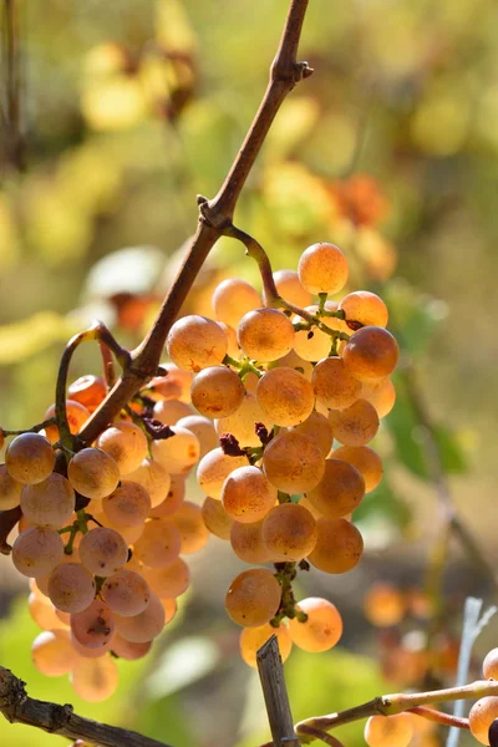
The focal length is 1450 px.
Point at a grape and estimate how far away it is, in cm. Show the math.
Location: (293, 463)
Opposite edges: (272, 441), (315, 486)
Size in the image = sqrt((315 - 272)**2 + (486 - 441)**2) = 62 px
Actual size ~ 1.5 cm
Depth = focal length * actual size / size in the image = 1450 * 1.5 / 62 = 35.1 cm
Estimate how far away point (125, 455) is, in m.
0.35
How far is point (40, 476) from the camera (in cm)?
33.9
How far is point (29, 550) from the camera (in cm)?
34.6
